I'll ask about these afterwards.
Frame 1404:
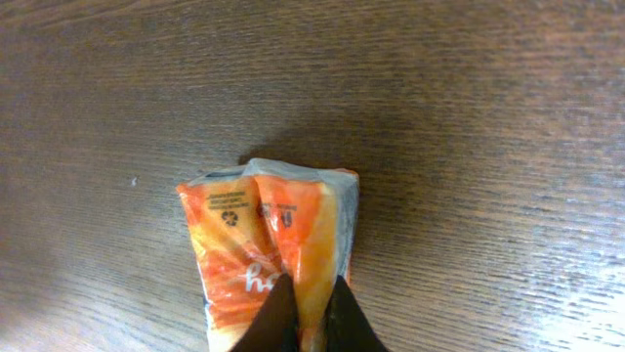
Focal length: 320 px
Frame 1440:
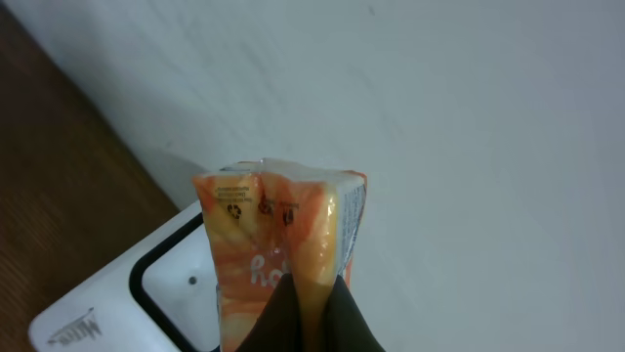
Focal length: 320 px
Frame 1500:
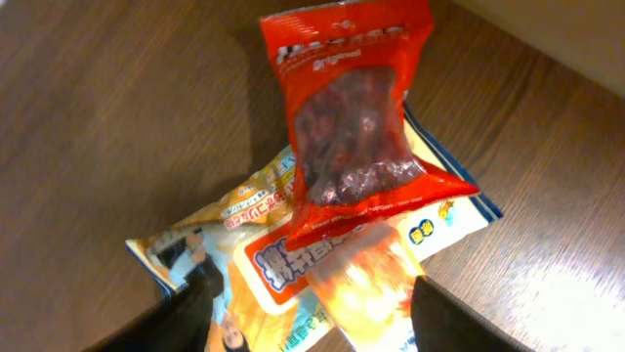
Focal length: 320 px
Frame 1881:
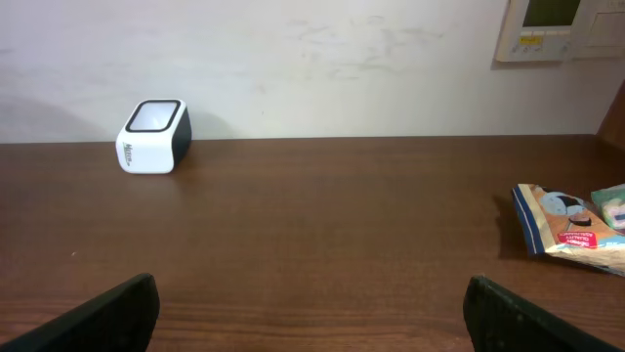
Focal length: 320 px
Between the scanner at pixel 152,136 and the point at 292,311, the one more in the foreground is the point at 292,311.
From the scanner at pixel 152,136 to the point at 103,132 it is 0.23m.
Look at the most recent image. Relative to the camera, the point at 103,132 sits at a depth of 0.64m.
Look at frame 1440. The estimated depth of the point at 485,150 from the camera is 0.21m.
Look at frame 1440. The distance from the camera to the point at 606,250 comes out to 0.21m.
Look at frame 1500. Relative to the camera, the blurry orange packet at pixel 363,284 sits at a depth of 0.16m.
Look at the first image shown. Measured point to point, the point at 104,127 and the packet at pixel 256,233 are 0.10m apart.
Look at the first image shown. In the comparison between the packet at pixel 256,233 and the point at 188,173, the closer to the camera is the packet at pixel 256,233.
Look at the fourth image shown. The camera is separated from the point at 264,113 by 0.61m.
